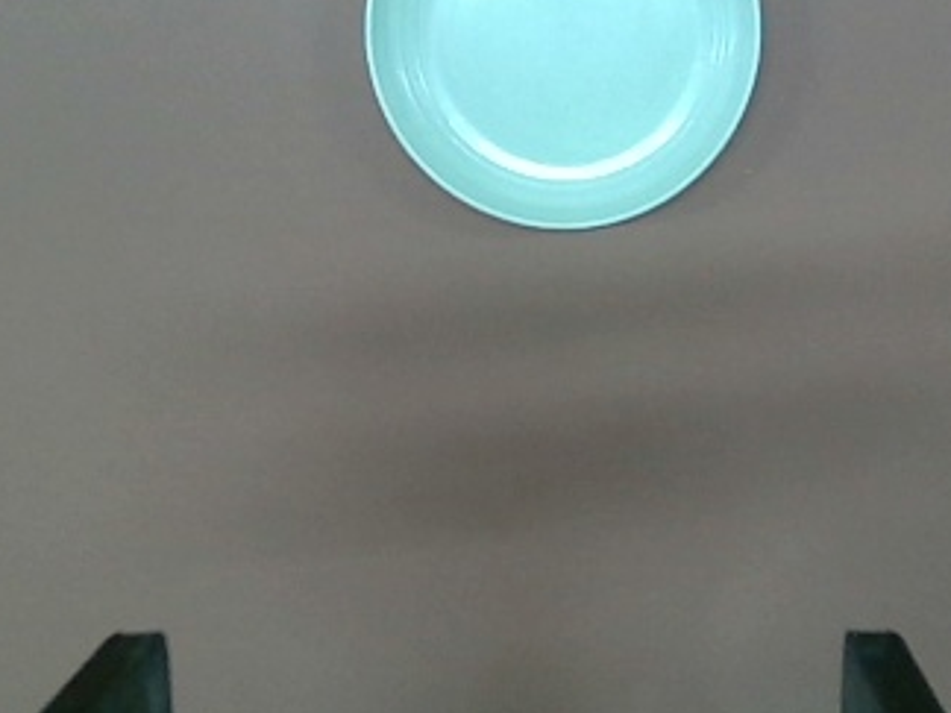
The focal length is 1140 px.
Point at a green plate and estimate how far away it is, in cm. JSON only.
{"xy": [562, 16], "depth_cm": 58.3}
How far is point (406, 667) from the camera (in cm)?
66.3
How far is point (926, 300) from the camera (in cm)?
61.8
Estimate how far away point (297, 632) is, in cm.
66.0
